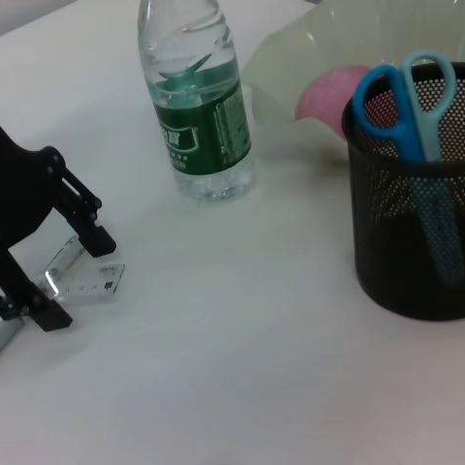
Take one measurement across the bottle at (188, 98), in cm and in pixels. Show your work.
Physical span ≈ 5.8 cm
Edges: (154, 105), (241, 88)
Apparent span = √((241 − 154)² + (105 − 88)²) = 89 px
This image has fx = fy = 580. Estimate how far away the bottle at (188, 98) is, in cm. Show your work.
Distance = focal length × physical span ÷ apparent span = 580 × 5.8 ÷ 89 = 37.8 cm
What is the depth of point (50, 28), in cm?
78.9
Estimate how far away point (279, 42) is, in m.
0.469
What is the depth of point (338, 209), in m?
0.388
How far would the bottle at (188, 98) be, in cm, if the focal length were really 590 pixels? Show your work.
Distance = focal length × physical span ÷ apparent span = 590 × 5.8 ÷ 89 = 38.4 cm
